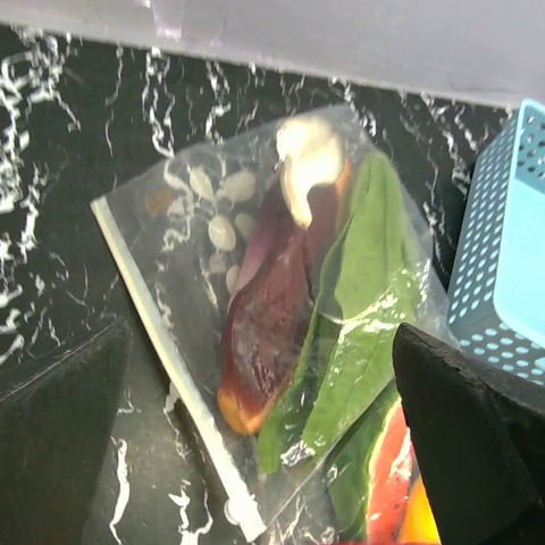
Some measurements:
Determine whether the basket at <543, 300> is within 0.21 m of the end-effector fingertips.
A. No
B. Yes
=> A
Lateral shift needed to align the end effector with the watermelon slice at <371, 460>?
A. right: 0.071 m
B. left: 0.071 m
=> A
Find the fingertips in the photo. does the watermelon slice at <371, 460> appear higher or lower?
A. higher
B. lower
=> B
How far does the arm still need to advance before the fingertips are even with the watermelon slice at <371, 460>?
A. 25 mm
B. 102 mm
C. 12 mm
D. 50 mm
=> C
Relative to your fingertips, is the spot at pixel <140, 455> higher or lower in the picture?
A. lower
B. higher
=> A
